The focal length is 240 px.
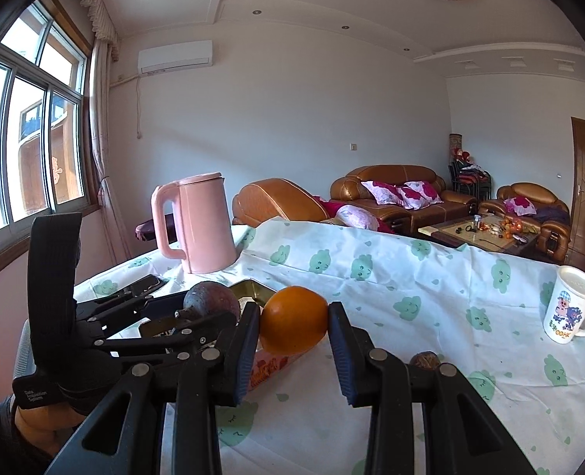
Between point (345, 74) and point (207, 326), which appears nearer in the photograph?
point (207, 326)

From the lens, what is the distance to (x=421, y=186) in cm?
280.0

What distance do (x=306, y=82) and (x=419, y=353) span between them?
2999 mm

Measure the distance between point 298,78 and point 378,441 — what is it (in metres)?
3.06

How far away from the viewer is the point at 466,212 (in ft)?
8.81

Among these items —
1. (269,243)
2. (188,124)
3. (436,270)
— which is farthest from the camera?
(188,124)

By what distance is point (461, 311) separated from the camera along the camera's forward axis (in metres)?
0.30

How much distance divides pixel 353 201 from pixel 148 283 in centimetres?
235.8

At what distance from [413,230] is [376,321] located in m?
2.24

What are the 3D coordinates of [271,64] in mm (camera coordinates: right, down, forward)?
(-243, -2017, 2234)

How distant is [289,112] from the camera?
2.48 metres

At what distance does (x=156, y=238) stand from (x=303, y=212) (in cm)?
102.1

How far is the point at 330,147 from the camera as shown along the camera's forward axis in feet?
9.14

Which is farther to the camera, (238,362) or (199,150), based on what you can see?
(199,150)

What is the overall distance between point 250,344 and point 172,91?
272.5 cm

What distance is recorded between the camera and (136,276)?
0.47 meters

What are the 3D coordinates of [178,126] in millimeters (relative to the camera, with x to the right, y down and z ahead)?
(-1168, -1150, 2068)

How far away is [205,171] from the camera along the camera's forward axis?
90.73 inches

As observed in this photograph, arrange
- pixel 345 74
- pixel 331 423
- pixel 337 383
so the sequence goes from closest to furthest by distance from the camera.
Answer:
pixel 331 423 → pixel 337 383 → pixel 345 74

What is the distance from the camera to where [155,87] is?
1.83 m

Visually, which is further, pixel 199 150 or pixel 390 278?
pixel 199 150

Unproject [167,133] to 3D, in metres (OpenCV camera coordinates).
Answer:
(-1.272, -1.080, 2.044)

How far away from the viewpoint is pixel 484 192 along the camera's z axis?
3010 mm
